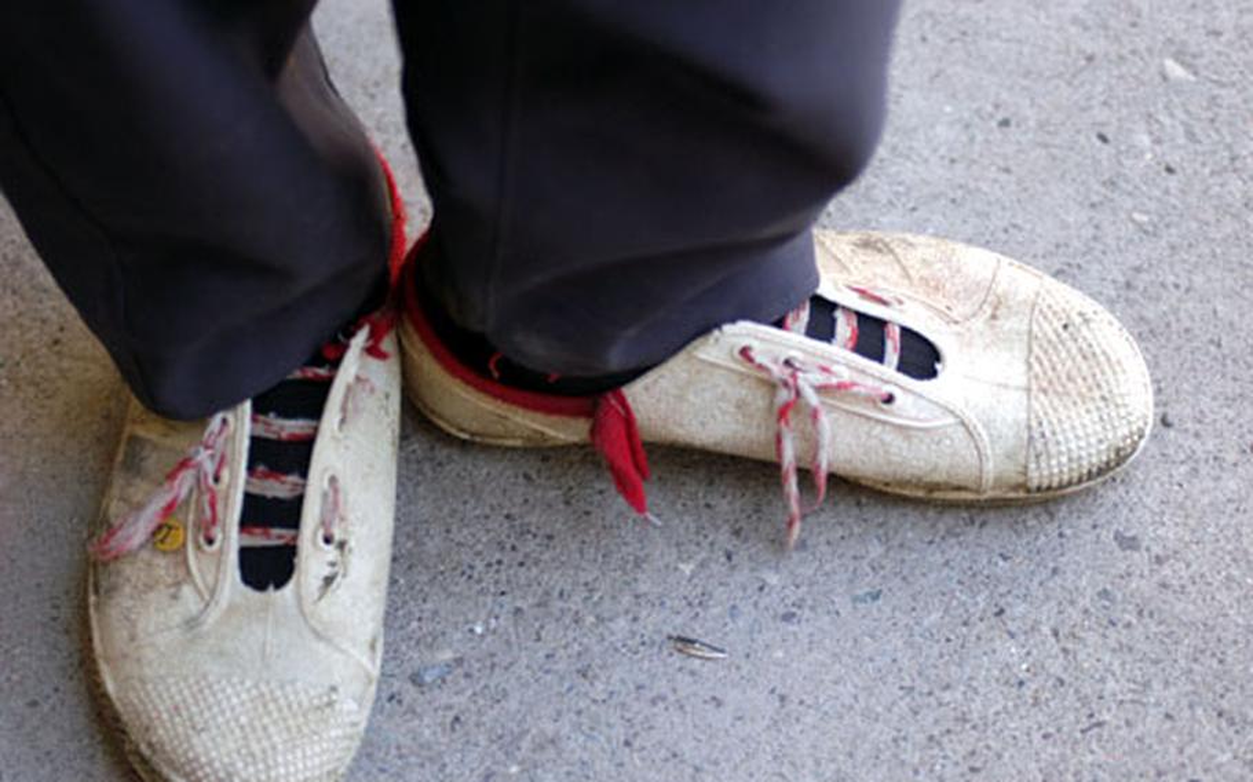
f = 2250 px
Measured along its longest side, the dirty white sneaker at [841, 402] is about 0.28 m.
The dirty white sneaker at [841, 402] has a width of 0.09 m.
The camera is separated from the dirty white sneaker at [841, 402] by 0.85 m.
